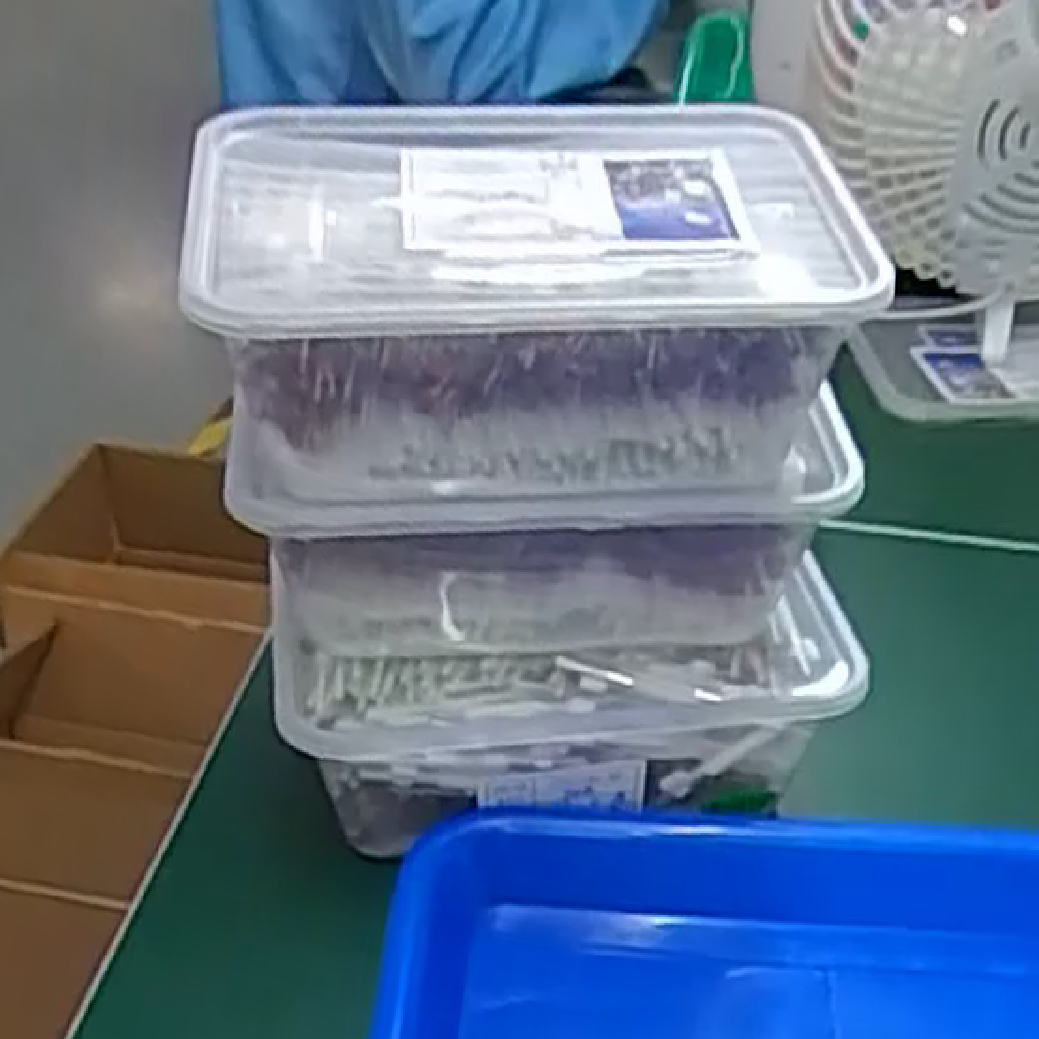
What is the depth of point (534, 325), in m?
0.361
